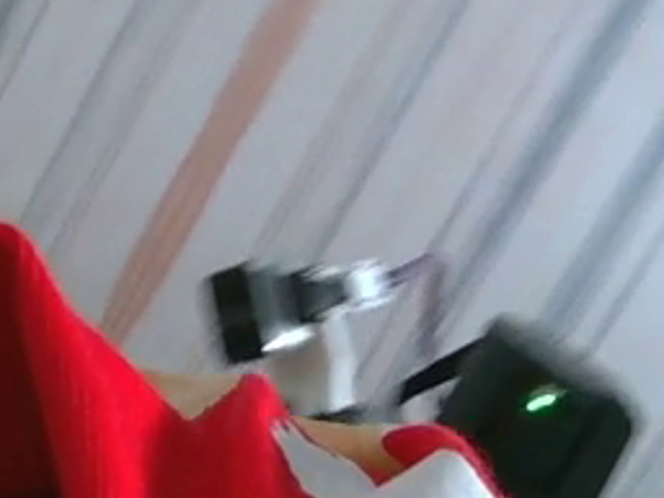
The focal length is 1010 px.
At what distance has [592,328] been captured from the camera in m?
0.788

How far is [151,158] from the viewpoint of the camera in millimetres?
838

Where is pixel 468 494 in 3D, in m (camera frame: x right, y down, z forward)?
(0.010, 0.018, 0.080)

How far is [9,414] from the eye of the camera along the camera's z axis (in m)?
0.074

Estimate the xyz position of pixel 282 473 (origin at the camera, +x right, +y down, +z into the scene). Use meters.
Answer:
(-0.004, 0.017, 0.080)

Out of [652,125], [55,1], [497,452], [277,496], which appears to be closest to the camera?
[277,496]

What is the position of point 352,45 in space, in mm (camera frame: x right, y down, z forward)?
(16, -163, 798)

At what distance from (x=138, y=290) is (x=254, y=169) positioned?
0.145m

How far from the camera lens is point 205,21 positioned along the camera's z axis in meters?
0.817

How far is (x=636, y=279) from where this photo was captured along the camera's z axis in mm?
779

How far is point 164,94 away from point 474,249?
0.282 m

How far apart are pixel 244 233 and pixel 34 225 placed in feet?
0.624

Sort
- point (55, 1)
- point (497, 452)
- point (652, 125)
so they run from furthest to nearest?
point (55, 1), point (652, 125), point (497, 452)

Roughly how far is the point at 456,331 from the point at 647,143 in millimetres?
201

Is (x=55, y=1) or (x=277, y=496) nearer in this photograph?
(x=277, y=496)

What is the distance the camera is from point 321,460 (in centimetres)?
8.3

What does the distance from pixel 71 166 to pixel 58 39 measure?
4.36 inches

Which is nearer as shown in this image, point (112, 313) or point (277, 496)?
point (277, 496)

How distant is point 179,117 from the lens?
2.724ft

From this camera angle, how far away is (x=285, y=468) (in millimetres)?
82

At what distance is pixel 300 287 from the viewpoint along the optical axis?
0.424m

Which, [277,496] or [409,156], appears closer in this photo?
[277,496]

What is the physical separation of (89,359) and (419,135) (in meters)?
0.736
